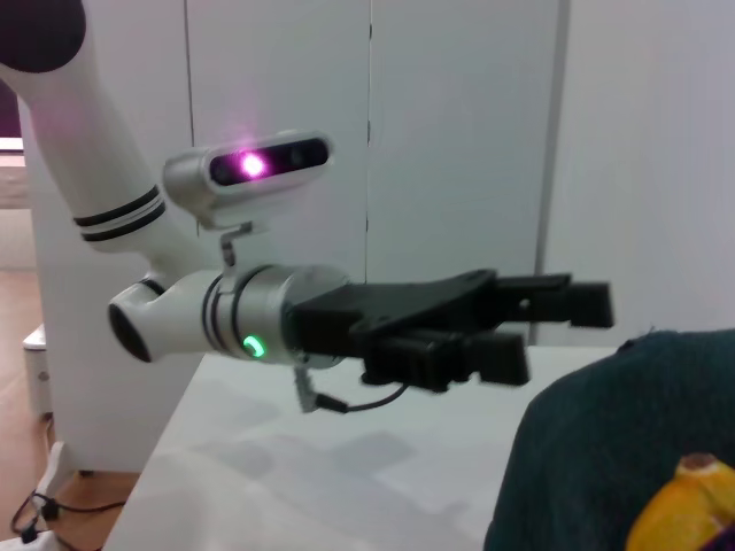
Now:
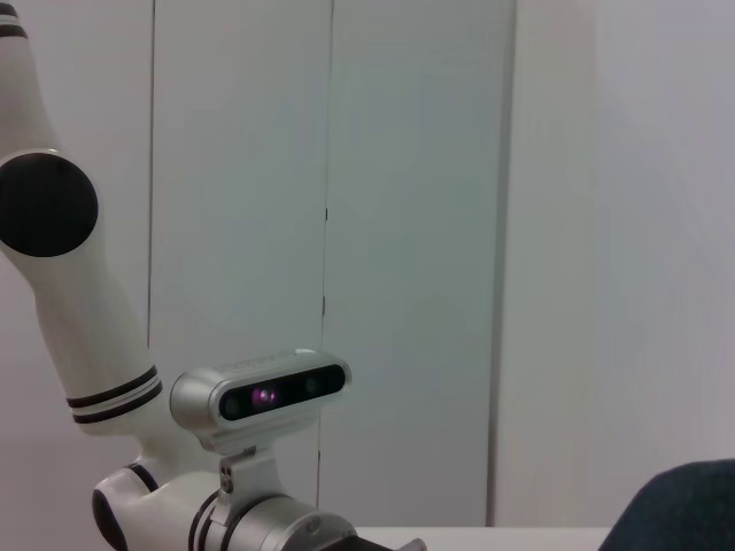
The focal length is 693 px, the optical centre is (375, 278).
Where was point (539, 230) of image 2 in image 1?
[602, 40]
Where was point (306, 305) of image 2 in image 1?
[350, 130]
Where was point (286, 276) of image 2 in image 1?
[330, 98]
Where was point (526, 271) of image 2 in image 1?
[585, 88]
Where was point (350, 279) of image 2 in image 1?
[396, 101]
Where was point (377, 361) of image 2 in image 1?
[424, 187]
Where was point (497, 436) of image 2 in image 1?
[545, 262]
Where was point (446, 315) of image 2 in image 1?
[496, 138]
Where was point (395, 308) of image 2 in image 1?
[443, 131]
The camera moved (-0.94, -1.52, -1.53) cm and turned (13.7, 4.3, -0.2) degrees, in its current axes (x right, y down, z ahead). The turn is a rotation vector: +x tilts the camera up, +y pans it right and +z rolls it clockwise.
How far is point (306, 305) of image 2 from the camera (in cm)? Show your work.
Same point in image 1: (350, 130)
Lens distortion: small
With the camera's turn undone = (350, 130) rotated by (-13.7, -4.3, 0.2) degrees = (299, 297)
Shift in y = 297 − 305 = -8 px, too small to triangulate
Depth ≈ 132.6 cm
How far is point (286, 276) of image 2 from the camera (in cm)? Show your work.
Same point in image 1: (330, 98)
Lens distortion: small
With the camera's turn undone = (330, 98) rotated by (-13.7, -4.3, 0.2) degrees = (280, 267)
Shift in y = 267 − 276 = -9 px, too small to triangulate
Depth ≈ 132.1 cm
